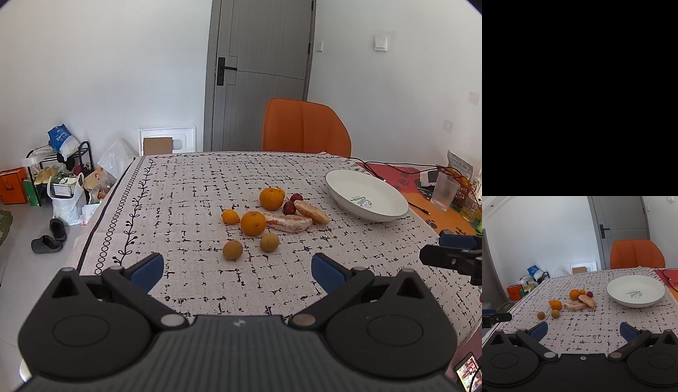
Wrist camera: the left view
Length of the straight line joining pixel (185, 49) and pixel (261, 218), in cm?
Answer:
165.8
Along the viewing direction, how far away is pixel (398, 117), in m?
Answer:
0.905
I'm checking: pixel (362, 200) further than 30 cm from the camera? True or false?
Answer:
true
